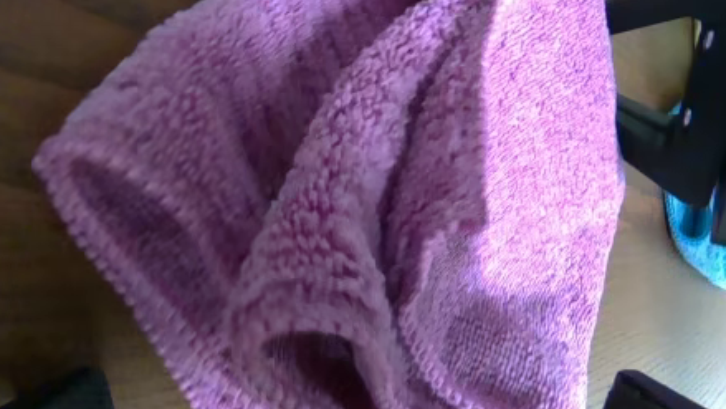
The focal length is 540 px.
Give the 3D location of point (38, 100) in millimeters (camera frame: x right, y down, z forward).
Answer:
(-56, -18, 91)

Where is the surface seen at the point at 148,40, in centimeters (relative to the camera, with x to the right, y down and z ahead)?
(-3.9, -3.0, 9.7)

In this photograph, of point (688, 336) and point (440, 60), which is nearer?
point (440, 60)

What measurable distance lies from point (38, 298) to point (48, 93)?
0.036 metres

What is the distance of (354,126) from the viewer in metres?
0.092

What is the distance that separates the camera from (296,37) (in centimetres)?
11.1

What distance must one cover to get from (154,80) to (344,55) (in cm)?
4.3

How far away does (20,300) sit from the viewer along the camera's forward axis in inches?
3.53

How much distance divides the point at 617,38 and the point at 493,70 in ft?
0.741

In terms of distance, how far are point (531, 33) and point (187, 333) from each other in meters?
0.091

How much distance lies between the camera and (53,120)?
0.305ft

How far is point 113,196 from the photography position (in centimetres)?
8.8

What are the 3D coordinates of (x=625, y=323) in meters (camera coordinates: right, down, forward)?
(0.150, 0.068, 0.307)

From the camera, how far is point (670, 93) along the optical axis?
36.1 cm

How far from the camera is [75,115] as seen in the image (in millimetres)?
89

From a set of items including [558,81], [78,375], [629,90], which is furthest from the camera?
[629,90]

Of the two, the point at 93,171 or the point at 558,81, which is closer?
the point at 93,171

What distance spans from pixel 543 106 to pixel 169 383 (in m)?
0.098

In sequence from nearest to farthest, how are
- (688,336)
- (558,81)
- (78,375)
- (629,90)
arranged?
(78,375)
(558,81)
(629,90)
(688,336)

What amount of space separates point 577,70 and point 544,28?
1.6 centimetres

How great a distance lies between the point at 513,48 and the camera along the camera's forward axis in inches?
4.30

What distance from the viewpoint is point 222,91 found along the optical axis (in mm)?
99

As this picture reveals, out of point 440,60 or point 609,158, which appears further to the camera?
point 609,158
